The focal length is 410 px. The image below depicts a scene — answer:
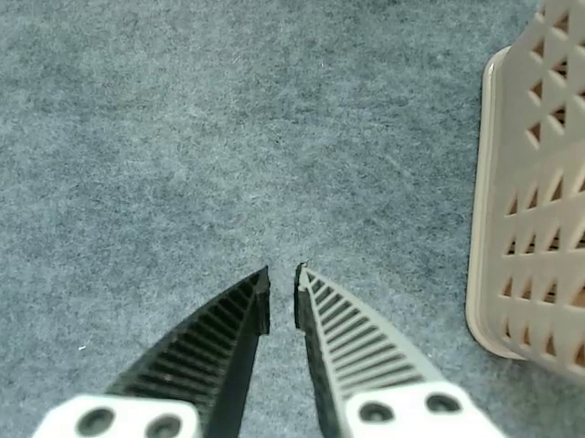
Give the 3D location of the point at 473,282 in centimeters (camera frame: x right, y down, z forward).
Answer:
(8.0, 2.8, 18.2)

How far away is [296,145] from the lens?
0.661 ft

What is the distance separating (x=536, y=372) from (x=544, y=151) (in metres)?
0.10

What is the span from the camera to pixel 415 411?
0.232 feet

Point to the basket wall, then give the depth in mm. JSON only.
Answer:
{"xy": [539, 182], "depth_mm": 137}

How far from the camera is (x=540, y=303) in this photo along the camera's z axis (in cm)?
12.8

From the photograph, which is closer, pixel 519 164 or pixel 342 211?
pixel 519 164

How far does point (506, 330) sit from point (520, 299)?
1.6 cm

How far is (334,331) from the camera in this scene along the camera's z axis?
0.327 ft

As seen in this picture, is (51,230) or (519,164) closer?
(519,164)

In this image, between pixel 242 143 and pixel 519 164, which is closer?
pixel 519 164

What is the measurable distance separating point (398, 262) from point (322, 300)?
8.5 centimetres

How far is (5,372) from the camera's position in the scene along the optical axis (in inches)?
7.91

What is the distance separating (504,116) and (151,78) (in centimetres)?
16.9

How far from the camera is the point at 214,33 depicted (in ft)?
0.70

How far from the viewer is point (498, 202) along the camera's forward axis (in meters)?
0.17

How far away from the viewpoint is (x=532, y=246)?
13.9cm

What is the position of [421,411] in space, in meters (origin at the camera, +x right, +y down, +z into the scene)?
(0.022, 0.033, 0.071)
